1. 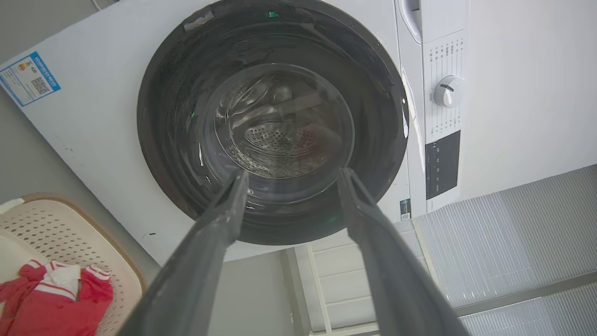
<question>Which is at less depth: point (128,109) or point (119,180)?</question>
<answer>point (128,109)</answer>
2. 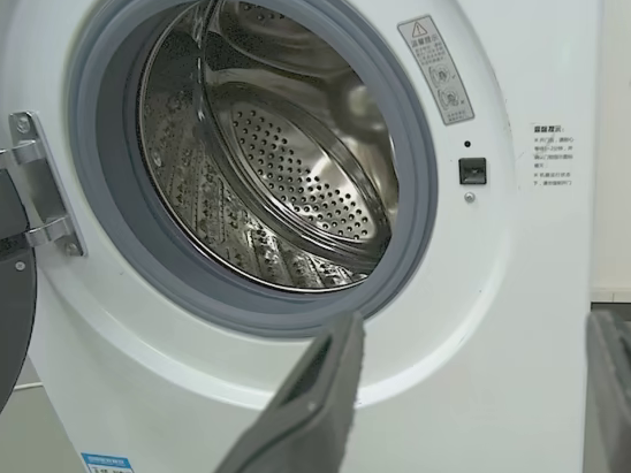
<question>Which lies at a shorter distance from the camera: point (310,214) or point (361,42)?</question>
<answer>point (361,42)</answer>
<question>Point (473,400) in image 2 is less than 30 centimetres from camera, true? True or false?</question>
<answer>false</answer>
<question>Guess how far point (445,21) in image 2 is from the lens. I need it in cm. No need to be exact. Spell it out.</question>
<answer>forty-three centimetres</answer>
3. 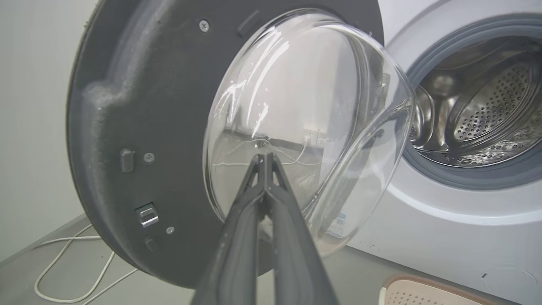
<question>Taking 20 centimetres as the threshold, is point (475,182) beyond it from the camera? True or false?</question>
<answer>true</answer>
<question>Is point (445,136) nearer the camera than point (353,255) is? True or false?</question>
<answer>false</answer>
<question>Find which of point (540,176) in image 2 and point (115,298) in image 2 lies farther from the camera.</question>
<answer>point (115,298) in image 2</answer>
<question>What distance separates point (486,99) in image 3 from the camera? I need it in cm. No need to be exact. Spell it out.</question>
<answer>sixty-four centimetres</answer>
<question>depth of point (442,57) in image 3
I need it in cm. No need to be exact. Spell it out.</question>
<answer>thirty-nine centimetres</answer>
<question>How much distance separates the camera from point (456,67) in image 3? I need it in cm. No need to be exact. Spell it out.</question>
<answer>sixty-five centimetres</answer>
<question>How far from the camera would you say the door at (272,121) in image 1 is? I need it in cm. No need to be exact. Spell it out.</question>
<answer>forty-nine centimetres</answer>
